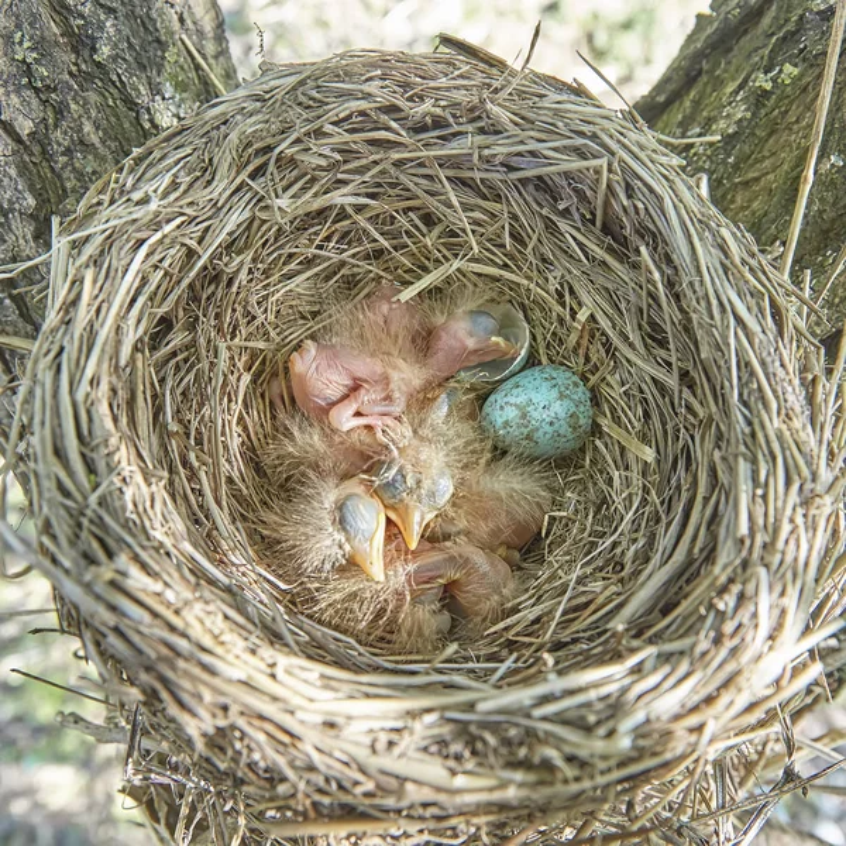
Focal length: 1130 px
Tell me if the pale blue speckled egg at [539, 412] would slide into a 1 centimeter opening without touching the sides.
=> No.
